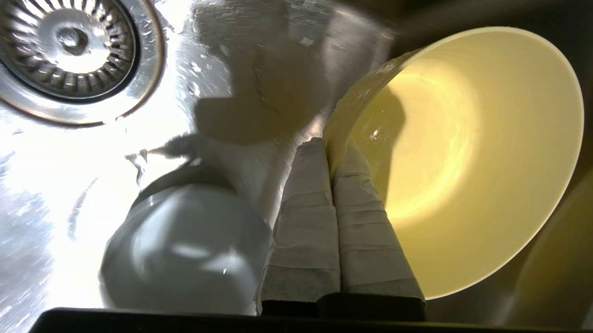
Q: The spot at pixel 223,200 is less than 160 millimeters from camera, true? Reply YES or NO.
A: NO.
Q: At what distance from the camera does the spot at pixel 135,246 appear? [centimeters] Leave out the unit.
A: 23.6
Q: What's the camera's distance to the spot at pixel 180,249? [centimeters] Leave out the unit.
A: 25.7
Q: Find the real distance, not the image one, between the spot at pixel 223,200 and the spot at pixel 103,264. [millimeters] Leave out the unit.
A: 104
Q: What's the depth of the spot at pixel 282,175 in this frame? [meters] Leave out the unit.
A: 0.294
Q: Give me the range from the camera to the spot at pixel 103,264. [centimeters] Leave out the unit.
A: 23.2
